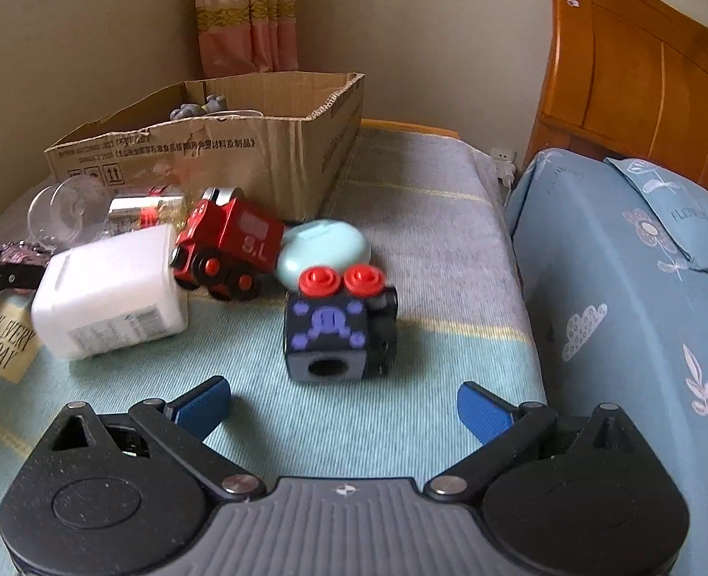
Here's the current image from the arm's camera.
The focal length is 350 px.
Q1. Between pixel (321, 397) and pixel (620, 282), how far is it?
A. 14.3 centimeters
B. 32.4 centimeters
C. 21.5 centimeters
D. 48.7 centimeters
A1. D.

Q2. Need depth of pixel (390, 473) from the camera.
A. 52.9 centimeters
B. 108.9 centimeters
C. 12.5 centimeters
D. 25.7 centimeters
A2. C.

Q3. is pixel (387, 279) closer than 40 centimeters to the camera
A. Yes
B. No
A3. A.

